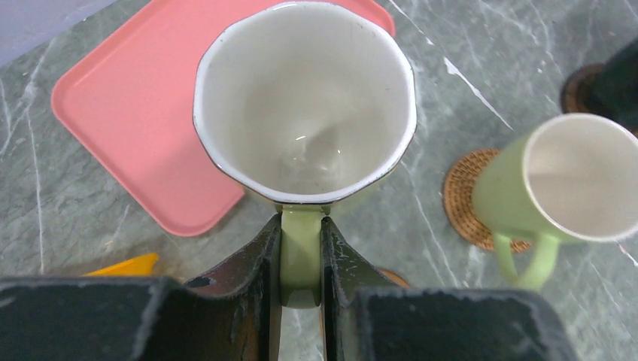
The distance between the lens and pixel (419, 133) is 12.6 inches.
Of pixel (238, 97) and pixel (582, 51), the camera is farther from pixel (582, 51).
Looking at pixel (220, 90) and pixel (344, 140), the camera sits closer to pixel (220, 90).
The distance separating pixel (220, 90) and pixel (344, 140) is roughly 2.8 inches.
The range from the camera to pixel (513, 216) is 8.7 inches.
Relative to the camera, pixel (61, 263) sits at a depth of 11.6 inches.
